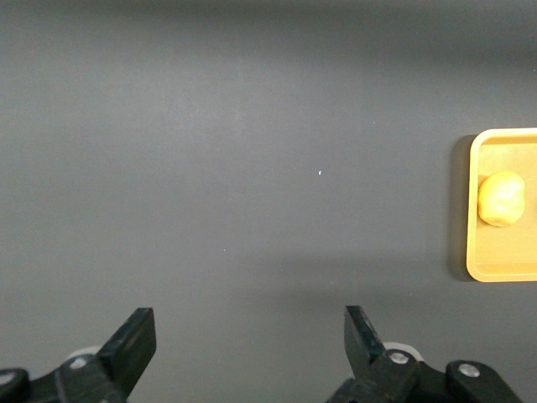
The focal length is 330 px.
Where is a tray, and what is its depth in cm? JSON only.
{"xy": [500, 253], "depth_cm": 58.3}
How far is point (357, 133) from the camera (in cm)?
56.6
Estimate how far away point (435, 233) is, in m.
0.58
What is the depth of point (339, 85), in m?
0.56
